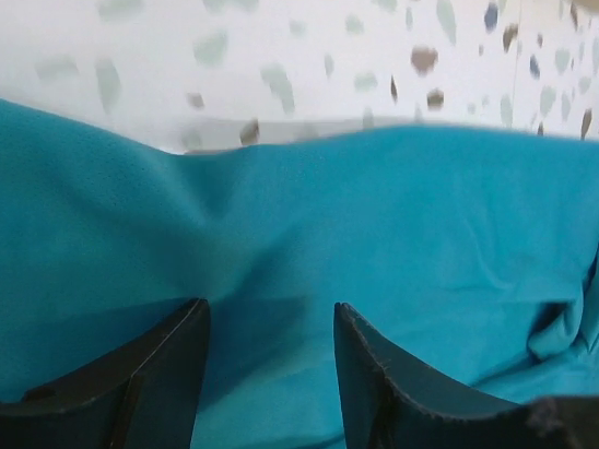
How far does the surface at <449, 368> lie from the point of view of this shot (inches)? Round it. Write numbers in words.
nine inches
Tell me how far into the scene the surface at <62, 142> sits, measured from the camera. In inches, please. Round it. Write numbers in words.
four inches
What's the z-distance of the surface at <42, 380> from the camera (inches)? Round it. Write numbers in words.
five inches
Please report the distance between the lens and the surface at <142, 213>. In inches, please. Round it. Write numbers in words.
five inches
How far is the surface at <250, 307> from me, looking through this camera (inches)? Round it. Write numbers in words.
six inches
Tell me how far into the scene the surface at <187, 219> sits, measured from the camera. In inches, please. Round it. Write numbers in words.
five inches
